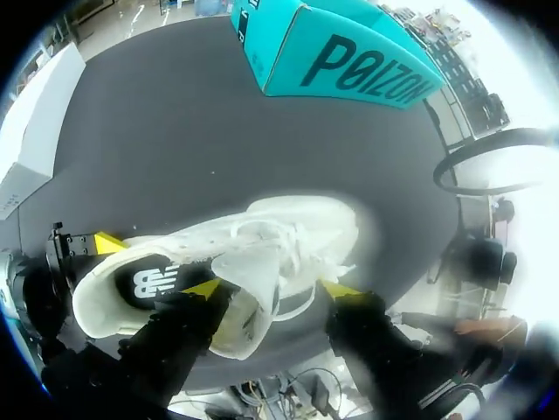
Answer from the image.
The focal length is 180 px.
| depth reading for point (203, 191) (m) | 0.202 |
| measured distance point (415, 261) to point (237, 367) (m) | 0.387 |
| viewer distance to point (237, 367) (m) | 0.189 |
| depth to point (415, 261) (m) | 0.296 |
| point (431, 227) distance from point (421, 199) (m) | 0.084 |
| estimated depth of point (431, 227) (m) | 0.325 |
